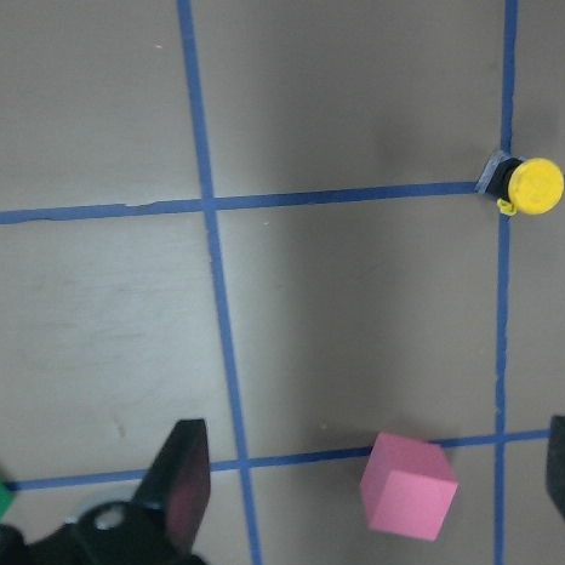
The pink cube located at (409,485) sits 33.1 cm from the gripper's fingertips.
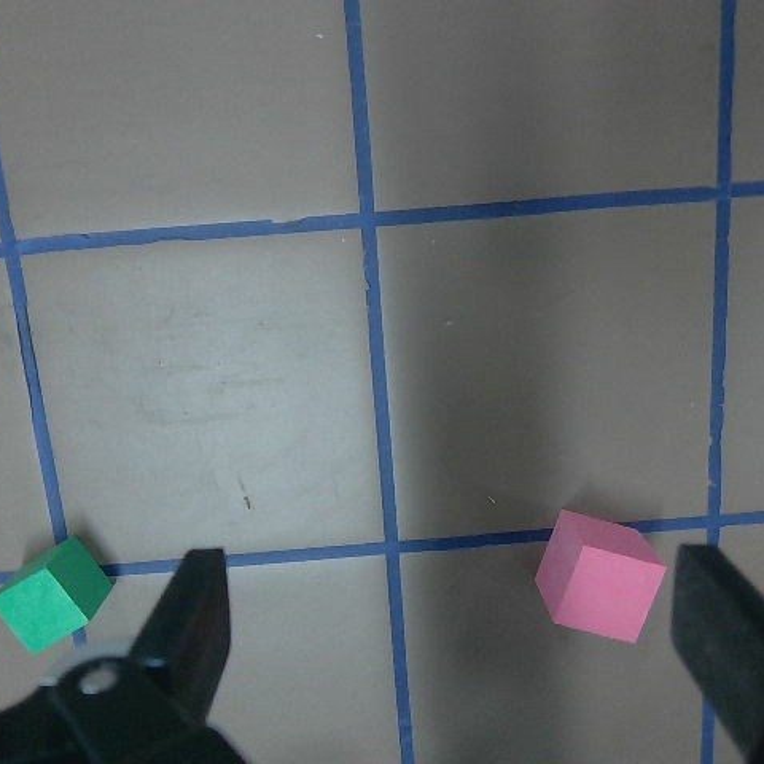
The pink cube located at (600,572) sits 36.2 cm from the gripper's fingertips.
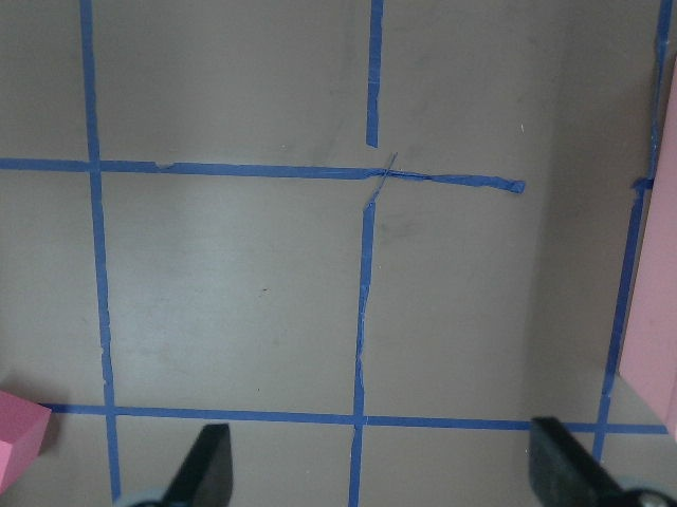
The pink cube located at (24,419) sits 42.7 cm from the gripper's fingertips.
